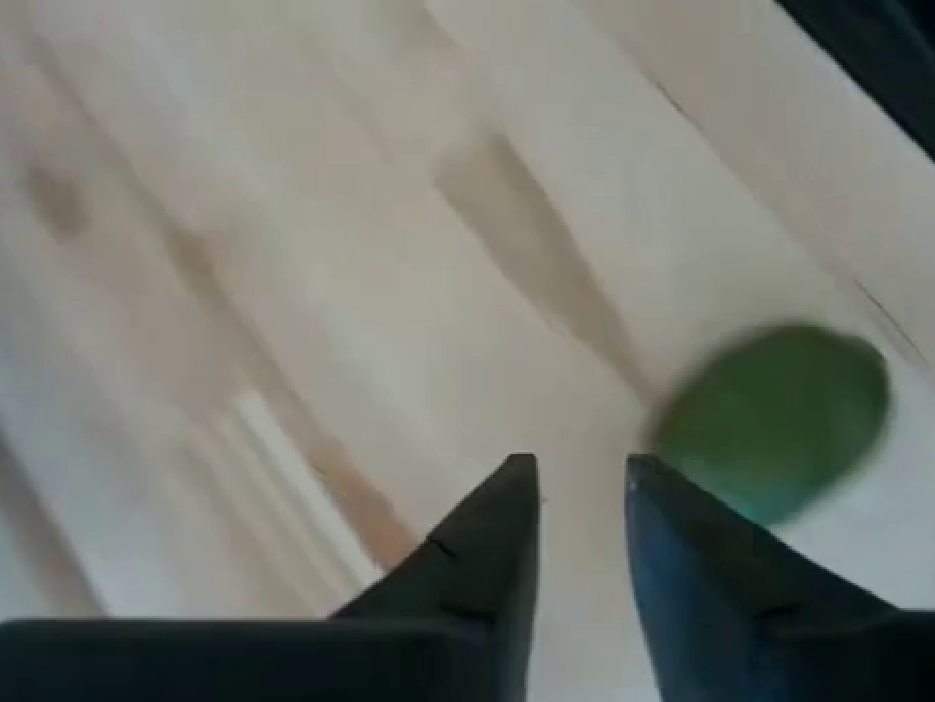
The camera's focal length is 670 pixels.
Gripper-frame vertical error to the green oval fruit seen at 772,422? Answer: Down 1.2in
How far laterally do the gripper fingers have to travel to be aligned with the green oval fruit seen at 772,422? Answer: Right 2.6in
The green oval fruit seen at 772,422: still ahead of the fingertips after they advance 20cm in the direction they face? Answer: No
